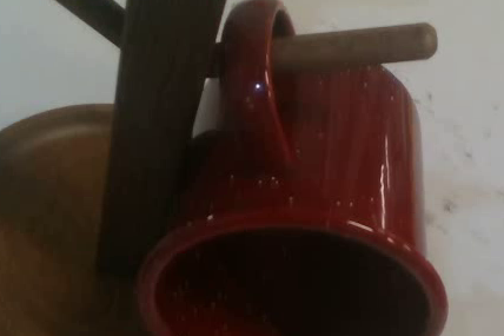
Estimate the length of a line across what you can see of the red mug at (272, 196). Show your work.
Actual size ≈ 7.5 cm
Edges: (192, 168), (423, 248)
Apparent size = √((423 − 192)² + (248 − 168)²) = 244 px
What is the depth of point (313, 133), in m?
0.21
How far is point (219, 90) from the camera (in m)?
0.20
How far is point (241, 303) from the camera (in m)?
0.28
